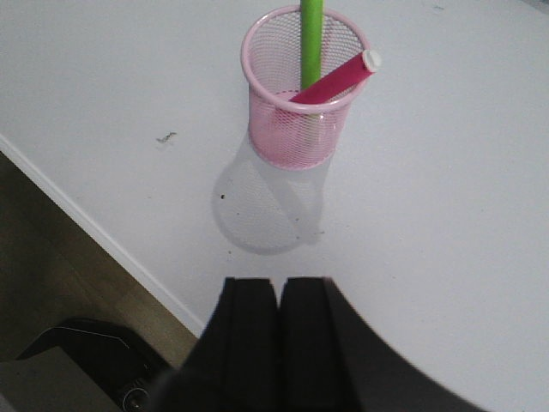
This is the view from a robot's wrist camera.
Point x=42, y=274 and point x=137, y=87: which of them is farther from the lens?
point x=42, y=274

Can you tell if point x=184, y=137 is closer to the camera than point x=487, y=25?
yep

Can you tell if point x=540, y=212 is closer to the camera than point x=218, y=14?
yep

